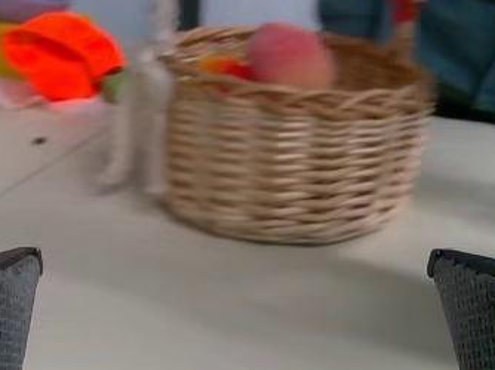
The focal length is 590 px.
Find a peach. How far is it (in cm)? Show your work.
Pixel: (288, 55)
Edge pixels: (248, 48), (334, 63)
Apparent size = sqrt((334 - 248)**2 + (63 - 48)**2) = 87 px
Actual size ~ 6.2 cm
Distance from the camera = focal length * actual size / apparent size = 590 * 6.2 / 87 = 42.0 cm
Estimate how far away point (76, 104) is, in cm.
61.9
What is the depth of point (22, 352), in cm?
9.2
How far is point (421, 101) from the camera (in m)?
0.34
